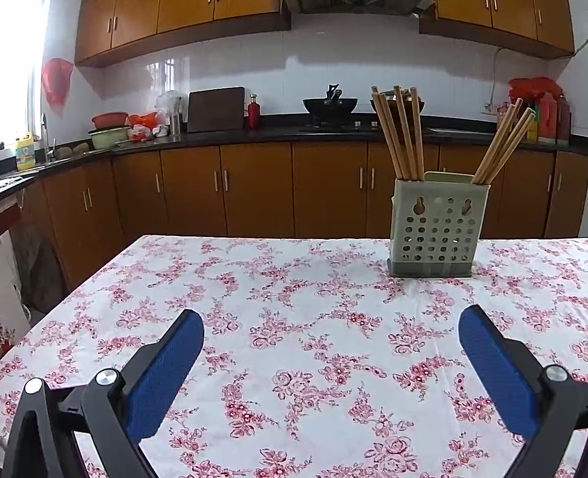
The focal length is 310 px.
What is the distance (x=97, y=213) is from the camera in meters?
1.529

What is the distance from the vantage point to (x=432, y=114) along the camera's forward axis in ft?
5.979

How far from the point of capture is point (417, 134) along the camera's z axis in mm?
316

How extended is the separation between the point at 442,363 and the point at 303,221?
138.9 centimetres

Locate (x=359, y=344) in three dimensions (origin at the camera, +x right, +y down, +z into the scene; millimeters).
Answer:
(66, 110, 301)

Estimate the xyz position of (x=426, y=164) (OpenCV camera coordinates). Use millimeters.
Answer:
(673, -377, 1436)

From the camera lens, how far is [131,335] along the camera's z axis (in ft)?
1.029

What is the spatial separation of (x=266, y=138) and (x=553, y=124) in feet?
5.971

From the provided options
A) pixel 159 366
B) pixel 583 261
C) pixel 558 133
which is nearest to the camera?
pixel 159 366

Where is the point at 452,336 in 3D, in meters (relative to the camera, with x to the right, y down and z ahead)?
(0.169, 0.109, 0.292)

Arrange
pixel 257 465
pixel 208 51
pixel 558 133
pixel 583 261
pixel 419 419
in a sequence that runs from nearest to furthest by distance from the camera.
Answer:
pixel 257 465
pixel 419 419
pixel 583 261
pixel 558 133
pixel 208 51

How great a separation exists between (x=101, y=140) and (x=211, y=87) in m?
0.895

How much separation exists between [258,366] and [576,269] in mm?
539

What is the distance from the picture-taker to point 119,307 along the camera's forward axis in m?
0.360

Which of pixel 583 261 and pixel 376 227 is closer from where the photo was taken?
pixel 583 261

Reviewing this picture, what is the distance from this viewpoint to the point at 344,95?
1.858 metres

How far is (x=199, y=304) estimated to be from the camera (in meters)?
0.381

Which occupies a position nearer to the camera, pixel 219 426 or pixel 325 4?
pixel 219 426

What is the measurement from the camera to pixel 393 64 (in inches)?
68.27

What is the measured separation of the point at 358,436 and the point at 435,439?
0.060 meters

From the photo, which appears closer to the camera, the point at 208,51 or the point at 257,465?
the point at 257,465

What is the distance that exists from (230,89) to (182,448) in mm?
2098

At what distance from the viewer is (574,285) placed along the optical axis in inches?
12.96
